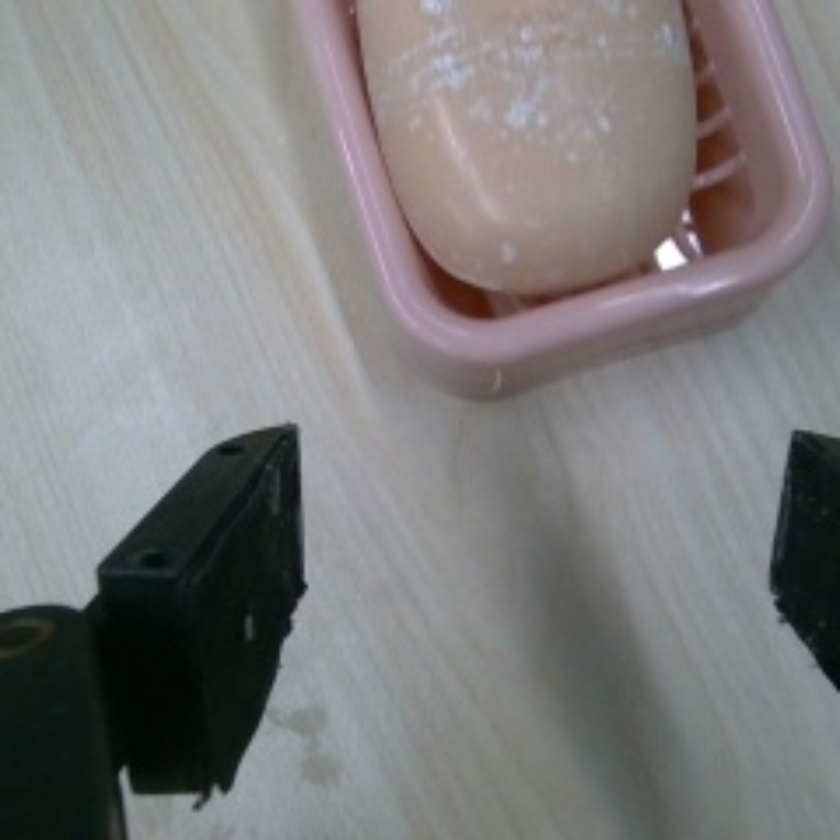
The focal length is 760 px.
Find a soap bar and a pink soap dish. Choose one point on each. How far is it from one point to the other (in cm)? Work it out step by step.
Soap bar: at (530, 92), depth: about 12.8 cm
Pink soap dish: at (488, 341), depth: about 13.5 cm
Difference in the image plane: about 4.2 cm
Depth difference = 13.5 - 12.8 = 0.7 cm
Total distance = sqrt(difference in the image plane^2 + depth difference^2) = sqrt(4.2^2 + 0.7^2) = 4.3 cm
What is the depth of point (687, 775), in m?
0.157
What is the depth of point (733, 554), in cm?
16.2
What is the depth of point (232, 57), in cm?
17.7
